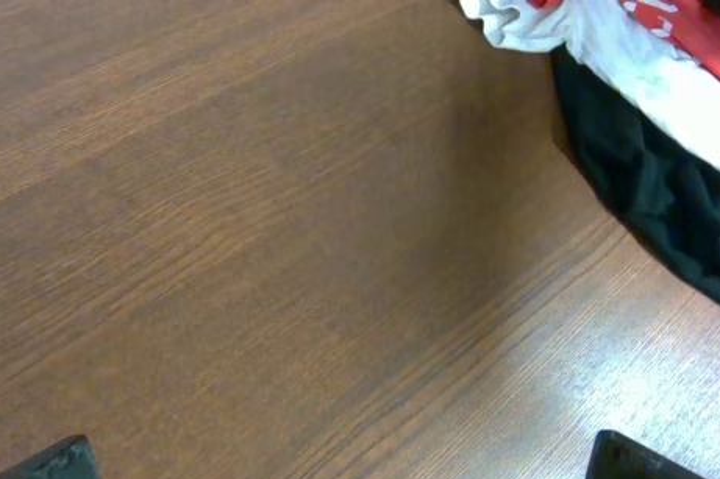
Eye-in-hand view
In order to align with the black garment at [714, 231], should the arm translate left or right?
(A) left
(B) right
(B)
What forward advance puts the fingertips level with the black garment?
(A) 0.048m
(B) 0.168m
(C) 0.313m
(D) 0.090m
(C)
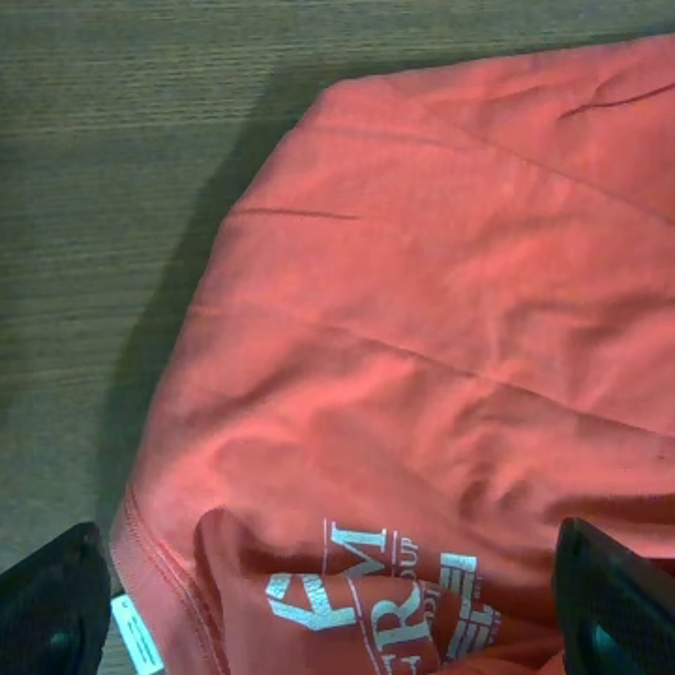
In order to align with the red fabric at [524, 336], should the arm translate left or right?
(A) left
(B) right
(B)
What forward advance puts the fingertips level with the red fabric?
(A) 0.347m
(B) 0.500m
(C) 0.168m
(D) 0.241m
(C)
